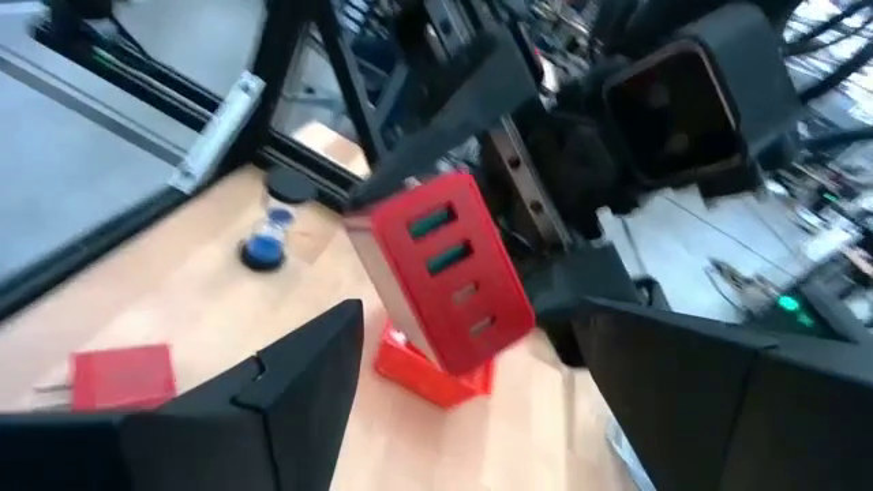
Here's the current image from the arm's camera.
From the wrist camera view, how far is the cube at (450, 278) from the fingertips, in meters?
Close to 0.014 meters.

